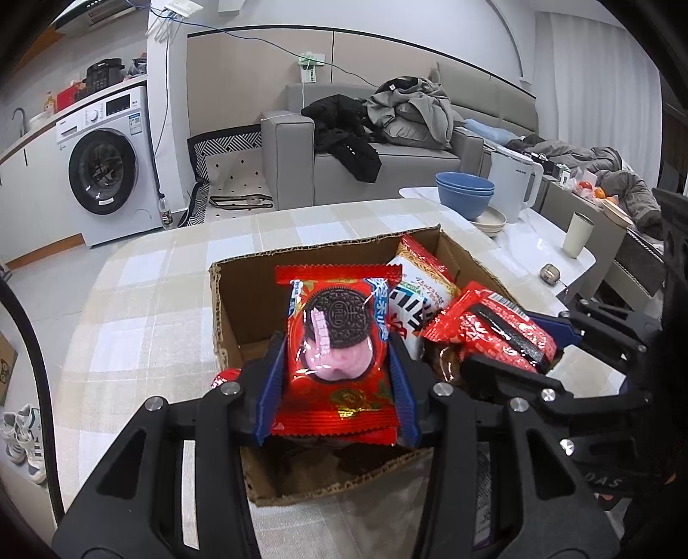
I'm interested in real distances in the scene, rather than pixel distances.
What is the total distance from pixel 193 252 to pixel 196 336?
223mm

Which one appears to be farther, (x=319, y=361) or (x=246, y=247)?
(x=246, y=247)

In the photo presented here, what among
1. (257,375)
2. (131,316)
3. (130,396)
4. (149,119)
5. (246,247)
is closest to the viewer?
(257,375)

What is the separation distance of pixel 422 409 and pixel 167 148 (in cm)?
208.9

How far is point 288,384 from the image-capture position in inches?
3.94

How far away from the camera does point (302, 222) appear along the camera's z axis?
600 millimetres

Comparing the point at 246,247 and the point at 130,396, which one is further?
the point at 246,247

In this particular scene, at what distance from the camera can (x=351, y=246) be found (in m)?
0.274

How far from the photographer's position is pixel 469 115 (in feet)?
8.263

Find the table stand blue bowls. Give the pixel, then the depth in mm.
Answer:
(465, 198), 813 mm

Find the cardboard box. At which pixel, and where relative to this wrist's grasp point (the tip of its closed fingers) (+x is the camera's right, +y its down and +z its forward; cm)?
(241, 310), offset (-10.7, 0.6, 14.7)

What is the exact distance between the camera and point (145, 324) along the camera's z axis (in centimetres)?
32.7

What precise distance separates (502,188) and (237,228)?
108.2 centimetres

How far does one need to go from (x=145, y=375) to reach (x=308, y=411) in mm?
299

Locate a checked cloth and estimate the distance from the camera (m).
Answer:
(142, 301), 0.361 m

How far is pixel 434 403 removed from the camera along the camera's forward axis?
6.8 centimetres

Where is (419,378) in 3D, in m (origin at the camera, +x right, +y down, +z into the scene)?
(0.027, 0.036, 0.082)

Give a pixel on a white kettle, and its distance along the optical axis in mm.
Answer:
(514, 185), 937 mm

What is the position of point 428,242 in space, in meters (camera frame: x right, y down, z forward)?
(0.111, -0.038, 0.313)

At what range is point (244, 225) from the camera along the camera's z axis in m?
0.575

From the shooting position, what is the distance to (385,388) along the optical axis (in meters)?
0.103

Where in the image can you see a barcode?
(508, 304)

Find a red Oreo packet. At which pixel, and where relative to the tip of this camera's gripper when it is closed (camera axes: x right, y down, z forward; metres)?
[338, 357], offset (0.000, 0.000, -0.027)
